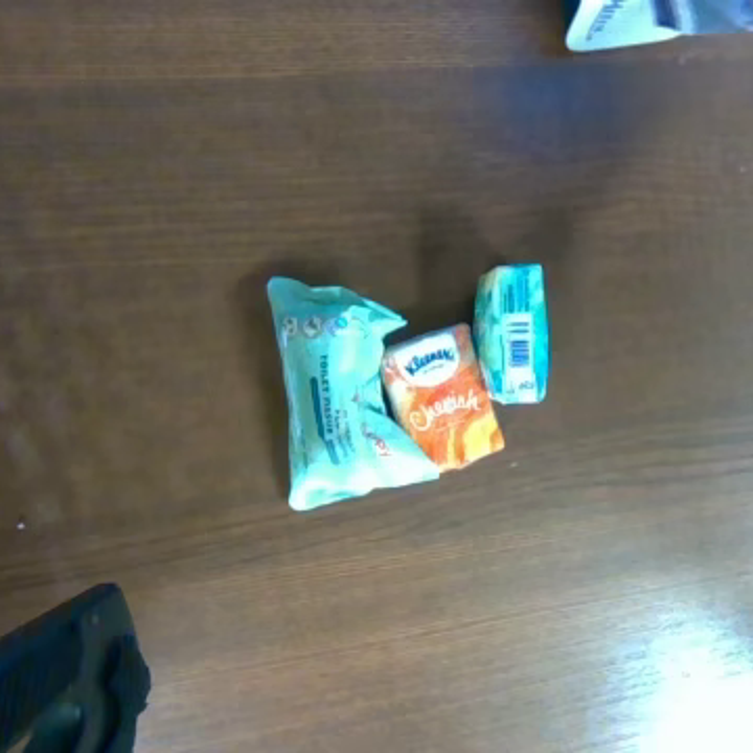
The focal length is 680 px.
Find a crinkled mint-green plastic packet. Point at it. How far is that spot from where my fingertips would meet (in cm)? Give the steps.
Where the fingertips would meet: at (468, 618), depth ≈ 9.5 cm
Crinkled mint-green plastic packet: at (358, 457), depth ≈ 35.6 cm
Ahead = object depth − fingertip depth = 35.6 − 9.5 = 26.1 cm
Right of the fingertips ≈ -6.0 cm
Down from the fingertips ≈ 0.8 cm
Distance = √(ahead² + right² + down²) = √(26.1² + (-6.0)² + 0.8²) = 26.8 cm
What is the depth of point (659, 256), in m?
0.434
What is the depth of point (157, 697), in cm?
37.8
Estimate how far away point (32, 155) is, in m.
0.358
